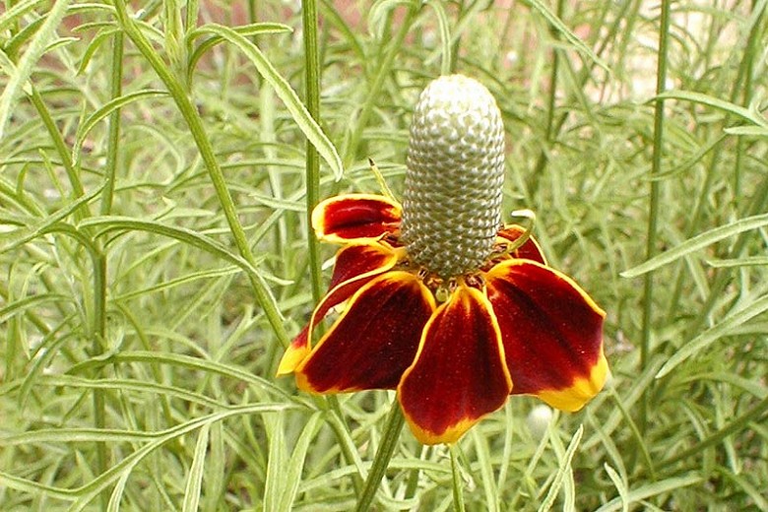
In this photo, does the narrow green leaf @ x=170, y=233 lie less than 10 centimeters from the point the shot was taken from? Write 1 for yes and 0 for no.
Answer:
0
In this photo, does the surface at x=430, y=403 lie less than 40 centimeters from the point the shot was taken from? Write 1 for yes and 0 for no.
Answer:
1
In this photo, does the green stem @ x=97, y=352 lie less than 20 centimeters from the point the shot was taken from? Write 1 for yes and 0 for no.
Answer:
0
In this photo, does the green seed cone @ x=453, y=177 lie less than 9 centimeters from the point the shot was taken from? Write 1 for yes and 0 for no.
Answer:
0
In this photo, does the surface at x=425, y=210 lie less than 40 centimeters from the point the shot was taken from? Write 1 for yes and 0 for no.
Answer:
1
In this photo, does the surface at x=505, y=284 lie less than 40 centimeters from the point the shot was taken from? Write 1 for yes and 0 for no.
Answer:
1
